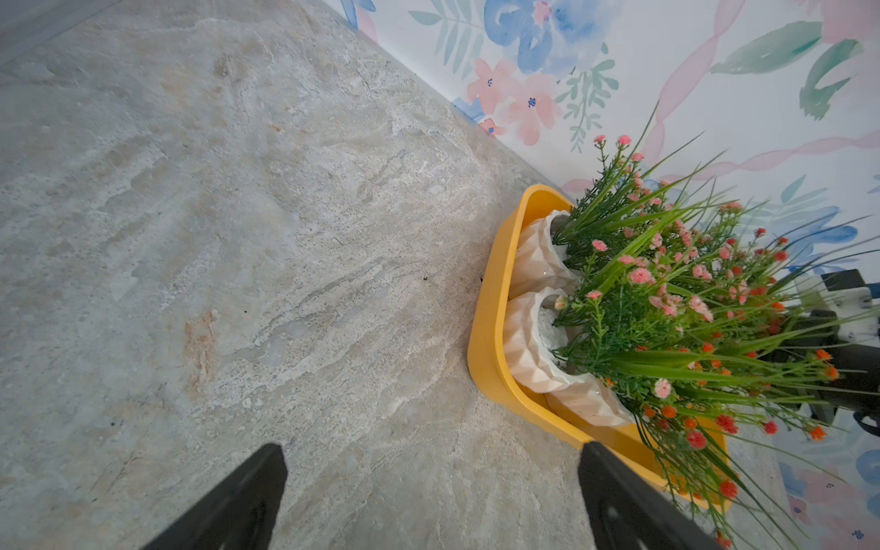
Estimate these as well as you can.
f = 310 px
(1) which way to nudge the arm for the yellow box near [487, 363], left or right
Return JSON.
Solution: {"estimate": "right"}
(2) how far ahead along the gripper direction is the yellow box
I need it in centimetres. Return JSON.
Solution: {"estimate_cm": 13.9}
